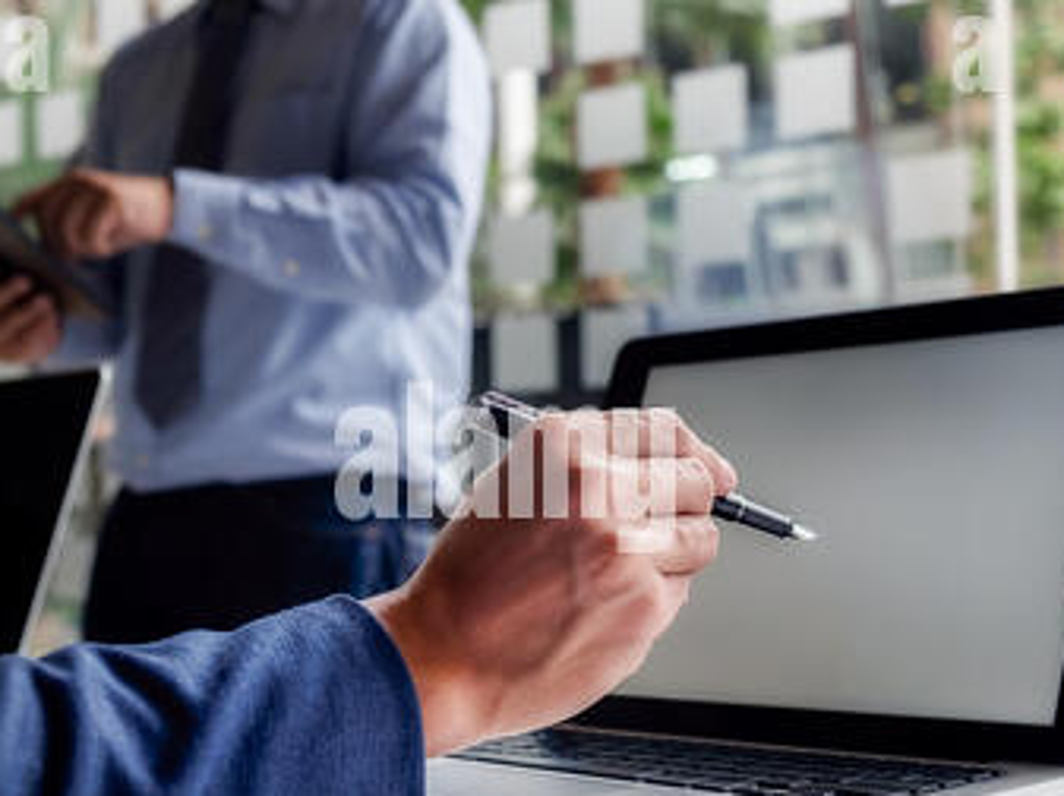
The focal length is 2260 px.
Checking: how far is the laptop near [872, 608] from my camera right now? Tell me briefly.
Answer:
The laptop near [872, 608] sits about 105.3 centimeters away.
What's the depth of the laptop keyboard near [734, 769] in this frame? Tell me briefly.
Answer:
Somewhere near 99.9 centimeters.
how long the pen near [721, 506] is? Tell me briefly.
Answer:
Estimated 15.4 centimeters.
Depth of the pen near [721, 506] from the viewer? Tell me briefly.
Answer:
About 93.9 centimeters from the camera.
